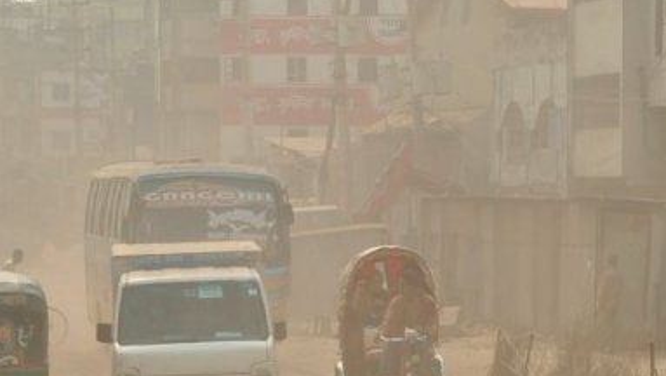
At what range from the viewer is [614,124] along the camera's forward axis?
62.1 m

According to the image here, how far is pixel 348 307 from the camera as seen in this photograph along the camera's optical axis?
91.6ft

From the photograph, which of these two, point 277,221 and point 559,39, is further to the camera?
point 559,39

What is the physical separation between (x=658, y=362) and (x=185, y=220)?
9.93 m

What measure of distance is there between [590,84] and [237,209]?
82.9 ft

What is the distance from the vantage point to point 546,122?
70243mm

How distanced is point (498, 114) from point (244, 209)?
3568cm

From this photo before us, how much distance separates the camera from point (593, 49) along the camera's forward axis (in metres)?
63.4

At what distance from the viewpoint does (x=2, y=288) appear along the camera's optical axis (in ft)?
85.6

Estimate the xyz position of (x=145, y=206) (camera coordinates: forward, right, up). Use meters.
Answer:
(40.65, -3.41, -0.33)

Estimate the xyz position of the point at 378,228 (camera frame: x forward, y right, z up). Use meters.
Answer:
(53.61, 1.08, -0.98)

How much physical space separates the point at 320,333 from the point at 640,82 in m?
15.7

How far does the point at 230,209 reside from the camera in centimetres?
4074

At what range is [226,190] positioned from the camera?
40831 millimetres

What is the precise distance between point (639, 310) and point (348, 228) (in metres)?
16.8

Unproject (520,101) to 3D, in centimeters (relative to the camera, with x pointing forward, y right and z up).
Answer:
(7291, 608, 279)

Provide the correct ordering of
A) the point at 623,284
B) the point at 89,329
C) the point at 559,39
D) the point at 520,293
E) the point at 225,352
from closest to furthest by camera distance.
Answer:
1. the point at 225,352
2. the point at 623,284
3. the point at 520,293
4. the point at 89,329
5. the point at 559,39

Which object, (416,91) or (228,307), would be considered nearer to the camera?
(228,307)

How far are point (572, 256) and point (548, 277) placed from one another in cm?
167

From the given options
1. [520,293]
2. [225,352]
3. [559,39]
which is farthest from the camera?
[559,39]

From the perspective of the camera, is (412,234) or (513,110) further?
(513,110)

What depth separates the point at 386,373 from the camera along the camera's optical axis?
26209mm

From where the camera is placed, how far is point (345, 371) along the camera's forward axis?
27129 mm
